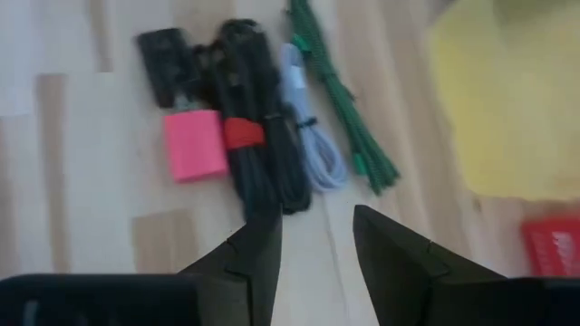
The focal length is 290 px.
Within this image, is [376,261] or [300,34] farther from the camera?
[300,34]

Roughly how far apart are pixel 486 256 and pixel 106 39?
34.8 centimetres

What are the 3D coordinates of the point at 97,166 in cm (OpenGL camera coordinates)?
(-12.3, -0.1, -18.6)

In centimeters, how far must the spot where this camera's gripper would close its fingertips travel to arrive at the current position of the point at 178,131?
10.4

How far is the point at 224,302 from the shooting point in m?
0.04

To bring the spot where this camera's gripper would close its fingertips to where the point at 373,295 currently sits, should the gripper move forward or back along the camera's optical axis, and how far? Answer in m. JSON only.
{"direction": "back", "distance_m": 0.022}

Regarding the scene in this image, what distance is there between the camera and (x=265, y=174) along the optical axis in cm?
19.1

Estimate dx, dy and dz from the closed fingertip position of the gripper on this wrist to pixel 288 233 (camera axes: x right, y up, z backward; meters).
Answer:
(-0.012, -0.031, -0.104)

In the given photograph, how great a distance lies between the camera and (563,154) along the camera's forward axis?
12.10 inches

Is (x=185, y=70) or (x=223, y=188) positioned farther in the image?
(x=223, y=188)

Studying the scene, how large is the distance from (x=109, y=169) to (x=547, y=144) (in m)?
0.40

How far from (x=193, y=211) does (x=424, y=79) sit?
0.23m

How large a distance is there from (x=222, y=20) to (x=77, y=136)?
13.2cm

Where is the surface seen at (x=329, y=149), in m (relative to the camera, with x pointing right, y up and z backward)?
(0.030, 0.011, -0.224)

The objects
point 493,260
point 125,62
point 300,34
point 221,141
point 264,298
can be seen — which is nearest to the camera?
point 264,298

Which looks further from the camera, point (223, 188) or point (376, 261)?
point (223, 188)

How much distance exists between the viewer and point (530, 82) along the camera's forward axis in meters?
0.31

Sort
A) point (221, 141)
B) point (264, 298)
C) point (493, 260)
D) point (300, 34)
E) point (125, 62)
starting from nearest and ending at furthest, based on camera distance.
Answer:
point (264, 298), point (221, 141), point (125, 62), point (300, 34), point (493, 260)

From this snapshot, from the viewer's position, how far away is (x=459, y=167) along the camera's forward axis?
266 mm

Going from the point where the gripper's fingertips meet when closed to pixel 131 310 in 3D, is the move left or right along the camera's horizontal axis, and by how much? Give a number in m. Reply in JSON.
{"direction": "left", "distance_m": 0.030}

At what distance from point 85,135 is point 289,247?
15.4cm

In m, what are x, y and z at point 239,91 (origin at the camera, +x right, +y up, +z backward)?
(-0.033, 0.049, -0.194)

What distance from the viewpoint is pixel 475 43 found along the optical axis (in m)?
0.23

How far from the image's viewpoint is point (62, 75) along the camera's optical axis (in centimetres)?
19.0

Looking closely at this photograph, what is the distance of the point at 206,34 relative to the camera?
0.22 meters

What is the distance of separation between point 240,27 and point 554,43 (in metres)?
0.36

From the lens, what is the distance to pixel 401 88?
26.5 cm
